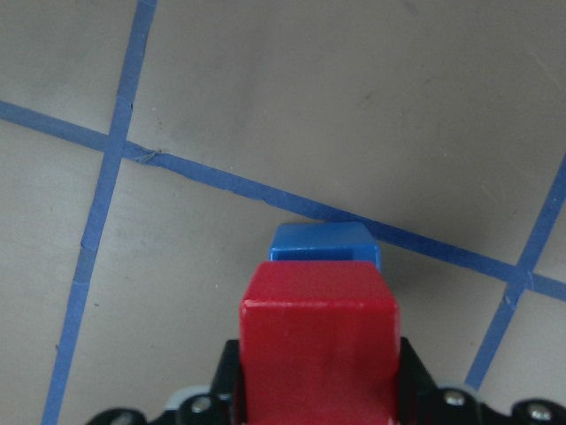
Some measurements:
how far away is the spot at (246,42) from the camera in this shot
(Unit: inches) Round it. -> 8 inches
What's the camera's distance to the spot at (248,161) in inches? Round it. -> 9 inches
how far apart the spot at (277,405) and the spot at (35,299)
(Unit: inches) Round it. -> 8 inches
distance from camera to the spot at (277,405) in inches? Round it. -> 4 inches
